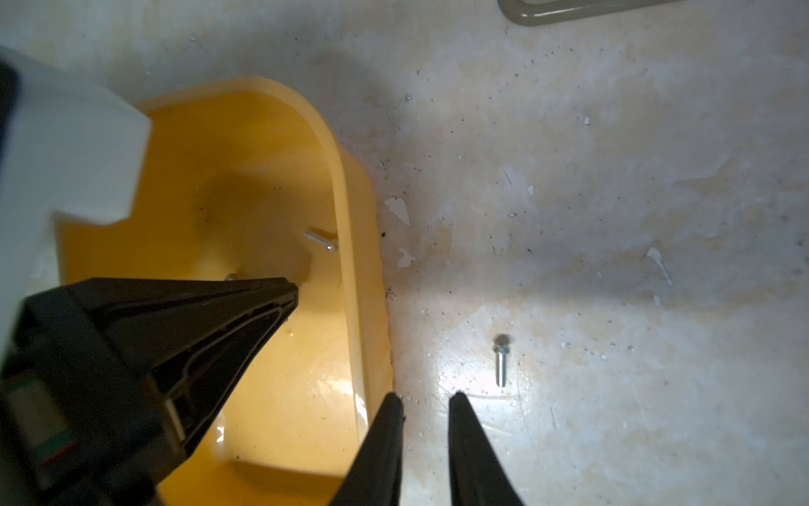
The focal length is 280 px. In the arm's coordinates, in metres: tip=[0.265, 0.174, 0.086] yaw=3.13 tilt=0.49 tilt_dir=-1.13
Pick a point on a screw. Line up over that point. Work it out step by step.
Screw: at (501, 341)
Where the gripper would land: (410, 411)
Error right in the picture ≈ 0.036 m
Error up in the picture ≈ -0.001 m
Picture right, in the arm's axes = (cos(yaw), sin(yaw)) = (cos(3.13), sin(3.13)) = (-1.000, 0.012)
Picture up, in the arm's axes = (-sin(yaw), cos(yaw)) = (-0.012, -1.000)
Move = error right × picture right + error up × picture up = 0.036 × (-1.000, 0.012) + (-0.001) × (-0.012, -1.000) = (-0.036, 0.001) m
Goal = tip + move = (0.265, 0.174) + (-0.036, 0.001) = (0.229, 0.175) m
Distance to move = √((-0.036)² + 0.001²) = 0.036 m
Lined up before the move (within 0.02 m)? 0.036 ≥ 0.02, so no
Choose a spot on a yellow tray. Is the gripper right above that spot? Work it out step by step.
Yellow tray: at (248, 176)
Where the gripper would land: (410, 411)
Error right in the picture ≈ -0.128 m
Error up in the picture ≈ 0.093 m
Picture right, in the arm's axes = (cos(yaw), sin(yaw)) = (cos(3.13), sin(3.13)) = (-1.000, 0.012)
Picture up, in the arm's axes = (-sin(yaw), cos(yaw)) = (-0.012, -1.000)
Move = error right × picture right + error up × picture up = -0.128 × (-1.000, 0.012) + 0.093 × (-0.012, -1.000) = (0.127, -0.095) m
Goal = tip + move = (0.265, 0.174) + (0.127, -0.095) = (0.392, 0.079) m
Distance to move = √(0.127² + (-0.095)²) = 0.159 m
Lined up (within 0.02 m)? 0.159 ≥ 0.02, so no
